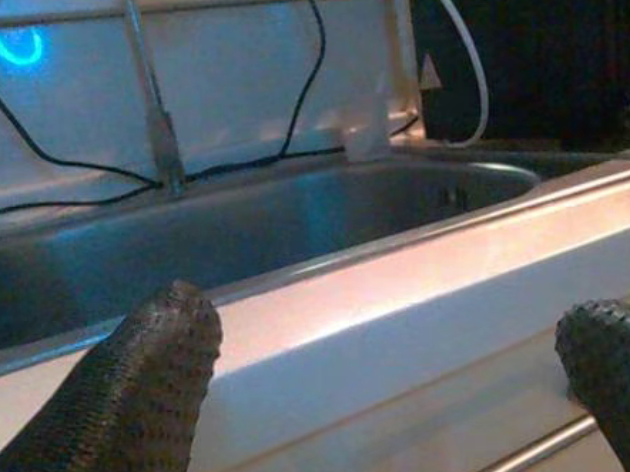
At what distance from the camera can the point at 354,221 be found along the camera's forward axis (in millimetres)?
660

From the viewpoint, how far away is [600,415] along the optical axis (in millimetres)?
86

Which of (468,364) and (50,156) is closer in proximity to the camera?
(468,364)

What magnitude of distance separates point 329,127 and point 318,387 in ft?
1.985

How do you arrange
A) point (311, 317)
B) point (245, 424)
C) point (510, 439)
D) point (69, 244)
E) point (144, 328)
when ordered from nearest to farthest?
point (144, 328)
point (245, 424)
point (311, 317)
point (510, 439)
point (69, 244)

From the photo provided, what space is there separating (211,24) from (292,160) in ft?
0.596

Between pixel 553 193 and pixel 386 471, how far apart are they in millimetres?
211

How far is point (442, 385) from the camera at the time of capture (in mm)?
245

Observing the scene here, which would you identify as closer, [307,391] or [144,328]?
[144,328]

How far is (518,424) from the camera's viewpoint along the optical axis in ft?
0.891

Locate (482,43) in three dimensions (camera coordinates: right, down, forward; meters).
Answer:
(0.169, -0.194, 0.586)

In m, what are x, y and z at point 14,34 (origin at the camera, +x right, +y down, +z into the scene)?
(-0.299, -0.200, 0.609)

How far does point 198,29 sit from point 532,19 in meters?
0.369

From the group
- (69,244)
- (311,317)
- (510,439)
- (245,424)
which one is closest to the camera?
(245,424)

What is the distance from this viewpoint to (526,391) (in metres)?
0.271

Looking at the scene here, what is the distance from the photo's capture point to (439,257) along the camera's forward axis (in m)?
0.279

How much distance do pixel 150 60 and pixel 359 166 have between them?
0.825ft

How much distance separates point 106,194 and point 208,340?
2.000 ft

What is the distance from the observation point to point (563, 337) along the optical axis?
0.323 feet

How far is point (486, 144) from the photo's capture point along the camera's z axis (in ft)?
1.996

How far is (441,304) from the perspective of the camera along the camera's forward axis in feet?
0.757

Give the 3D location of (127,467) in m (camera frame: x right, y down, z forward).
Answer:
(-0.022, 0.027, 0.067)
